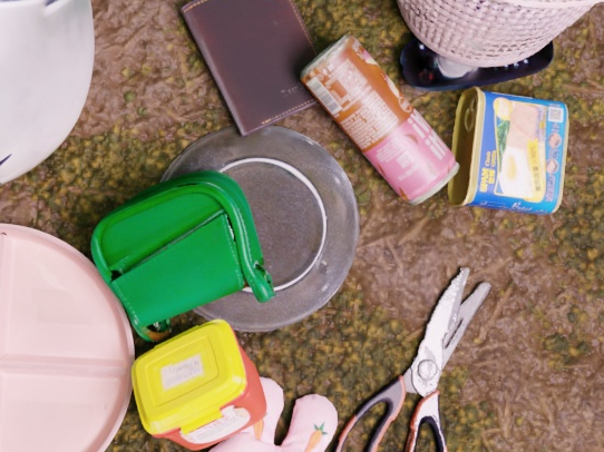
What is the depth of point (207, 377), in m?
0.774
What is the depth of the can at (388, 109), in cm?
85.5
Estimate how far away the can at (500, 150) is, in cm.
87.3
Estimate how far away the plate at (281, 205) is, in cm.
86.4
